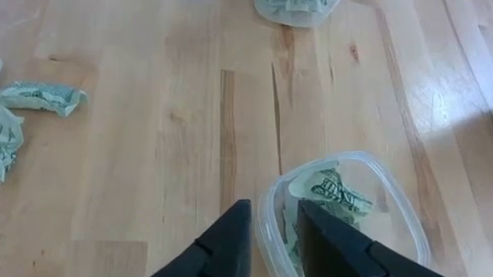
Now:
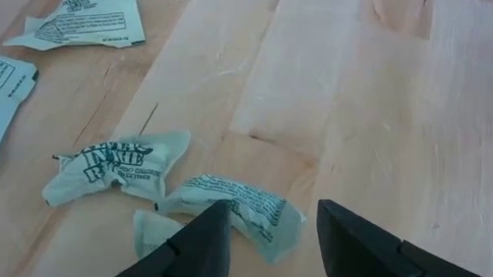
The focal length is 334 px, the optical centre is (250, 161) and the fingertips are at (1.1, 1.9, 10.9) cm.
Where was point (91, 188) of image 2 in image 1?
out of view
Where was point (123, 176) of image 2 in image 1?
out of view
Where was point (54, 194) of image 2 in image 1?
out of view
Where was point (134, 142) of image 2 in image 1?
out of view
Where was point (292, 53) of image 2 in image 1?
[73, 4]
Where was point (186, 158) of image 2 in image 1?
[3, 76]
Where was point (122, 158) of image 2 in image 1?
out of view
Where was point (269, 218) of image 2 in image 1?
[64, 97]
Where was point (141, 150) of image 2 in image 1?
out of view
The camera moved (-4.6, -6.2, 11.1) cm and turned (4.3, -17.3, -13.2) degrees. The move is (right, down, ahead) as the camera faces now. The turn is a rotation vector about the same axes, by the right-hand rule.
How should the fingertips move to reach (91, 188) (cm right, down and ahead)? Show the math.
In image 1: out of view, so can't triangulate
Depth by eye ~ 12.3 cm
Right of the camera = (x - centre x) * depth / focal length = (91 - 250) * 12.3 / 334 = -5.9 cm
Down from the camera = (y - centre y) * depth / focal length = (188 - 161) * 12.3 / 334 = 1.0 cm
Offset = (right, down, depth) - fingertips = (-5.9, 1.0, 12.3) - (1.1, 1.9, 10.9) = (-7.0, -0.9, 1.4) cm
Between the fingers? no
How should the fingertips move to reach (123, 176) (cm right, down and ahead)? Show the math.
In image 1: out of view, so can't triangulate
Depth by eye ~ 12.7 cm
Right of the camera = (x - centre x) * depth / focal length = (123 - 250) * 12.7 / 334 = -4.8 cm
Down from the camera = (y - centre y) * depth / focal length = (176 - 161) * 12.7 / 334 = 0.6 cm
Offset = (right, down, depth) - fingertips = (-4.8, 0.6, 12.7) - (1.1, 1.9, 10.9) = (-5.9, -1.3, 1.8) cm
Between the fingers? no
